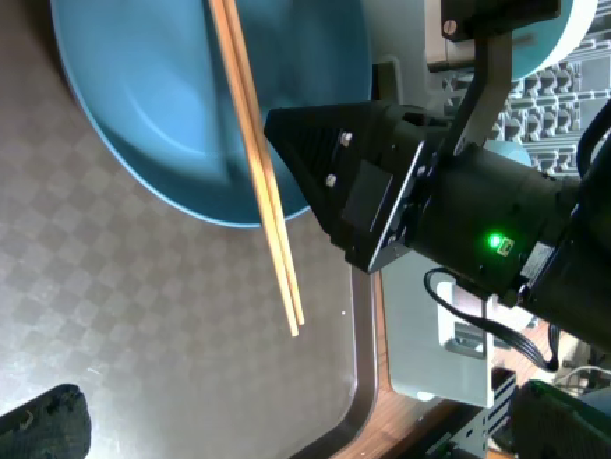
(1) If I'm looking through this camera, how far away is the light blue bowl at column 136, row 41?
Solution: approx. 251 mm
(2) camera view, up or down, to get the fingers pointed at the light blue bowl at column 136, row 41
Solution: up
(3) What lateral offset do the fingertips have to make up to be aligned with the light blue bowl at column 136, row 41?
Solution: left 89 mm
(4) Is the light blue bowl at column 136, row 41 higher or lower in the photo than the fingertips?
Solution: higher
